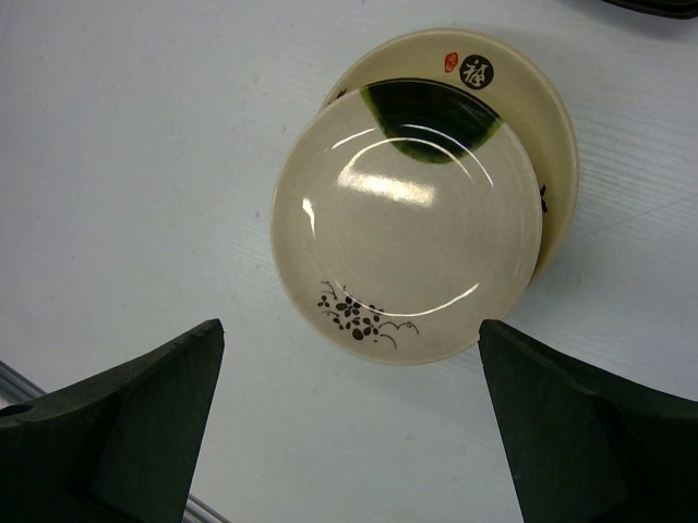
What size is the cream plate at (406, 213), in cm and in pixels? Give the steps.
True size ≈ 14.7 cm
Edges: (308, 319), (503, 123)
Size in the image = sqrt((503 - 308)^2 + (319 - 123)^2) = 276 px
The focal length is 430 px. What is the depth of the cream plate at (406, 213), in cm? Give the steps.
Depth = focal length * true size / size in the image = 430 * 14.7 / 276 = 22.9 cm
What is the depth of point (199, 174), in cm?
33.0
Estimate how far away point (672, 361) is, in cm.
22.1
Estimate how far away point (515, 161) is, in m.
0.202
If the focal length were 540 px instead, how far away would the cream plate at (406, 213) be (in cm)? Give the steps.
Depth = focal length * true size / size in the image = 540 * 14.7 / 276 = 28.8 cm
